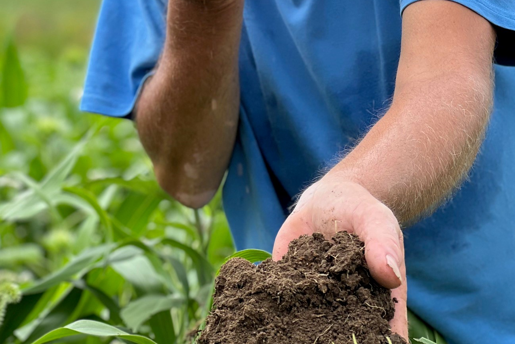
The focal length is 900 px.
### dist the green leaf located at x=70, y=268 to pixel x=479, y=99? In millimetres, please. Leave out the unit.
684

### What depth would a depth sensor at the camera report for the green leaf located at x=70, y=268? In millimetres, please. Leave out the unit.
1325

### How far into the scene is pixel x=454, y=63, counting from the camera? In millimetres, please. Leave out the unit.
926

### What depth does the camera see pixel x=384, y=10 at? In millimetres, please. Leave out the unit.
1052

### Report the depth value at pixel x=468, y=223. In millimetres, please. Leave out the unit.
1112

